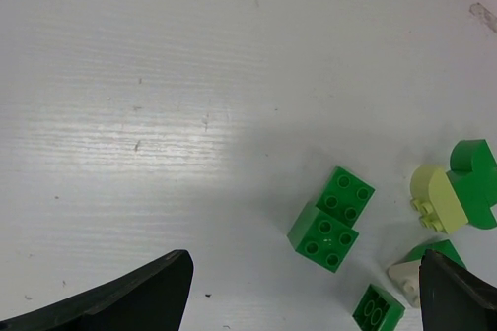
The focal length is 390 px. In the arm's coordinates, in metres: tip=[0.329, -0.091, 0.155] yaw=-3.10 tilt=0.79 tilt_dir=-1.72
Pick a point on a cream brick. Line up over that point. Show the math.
Cream brick: pixel (405, 282)
Where the gripper would land: (263, 218)
Offset right in the image ≈ 0.103 m
Offset up in the image ≈ -0.046 m
Image right, in the arm's axes = (cos(yaw), sin(yaw)) = (cos(-3.10), sin(-3.10)) = (-0.999, -0.042)
Image up, in the arm's axes = (-sin(yaw), cos(yaw)) = (0.042, -0.999)
Move = offset right × image right + offset up × image up = 0.103 × (-0.999, -0.042) + (-0.046) × (0.042, -0.999) = (-0.105, 0.042) m
New position = tip + move = (0.329, -0.091) + (-0.105, 0.042) = (0.224, -0.049) m
Length of the move = √((-0.105)² + 0.042²) = 0.113 m
Lined up already (within 0.02 m)? 0.113 ≥ 0.02, so no
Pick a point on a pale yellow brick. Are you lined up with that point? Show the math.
Pale yellow brick: pixel (431, 197)
Where the gripper would land: (263, 218)
Offset right in the image ≈ 0.118 m
Offset up in the image ≈ 0.017 m
Image right, in the arm's axes = (cos(yaw), sin(yaw)) = (cos(-3.10), sin(-3.10)) = (-0.999, -0.042)
Image up, in the arm's axes = (-sin(yaw), cos(yaw)) = (0.042, -0.999)
Move = offset right × image right + offset up × image up = 0.118 × (-0.999, -0.042) + 0.017 × (0.042, -0.999) = (-0.117, -0.022) m
New position = tip + move = (0.329, -0.091) + (-0.117, -0.022) = (0.212, -0.113) m
Length of the move = √((-0.117)² + (-0.022)²) = 0.119 m
Lined up (within 0.02 m)? 0.119 ≥ 0.02, so no
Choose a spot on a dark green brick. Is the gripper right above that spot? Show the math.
Dark green brick: pixel (477, 182)
Where the gripper would land: (263, 218)
Offset right in the image ≈ 0.153 m
Offset up in the image ≈ 0.028 m
Image right, in the arm's axes = (cos(yaw), sin(yaw)) = (cos(-3.10), sin(-3.10)) = (-0.999, -0.042)
Image up, in the arm's axes = (-sin(yaw), cos(yaw)) = (0.042, -0.999)
Move = offset right × image right + offset up × image up = 0.153 × (-0.999, -0.042) + 0.028 × (0.042, -0.999) = (-0.152, -0.034) m
New position = tip + move = (0.329, -0.091) + (-0.152, -0.034) = (0.177, -0.125) m
Length of the move = √((-0.152)² + (-0.034)²) = 0.156 m
Lined up (within 0.02 m)? 0.156 ≥ 0.02, so no
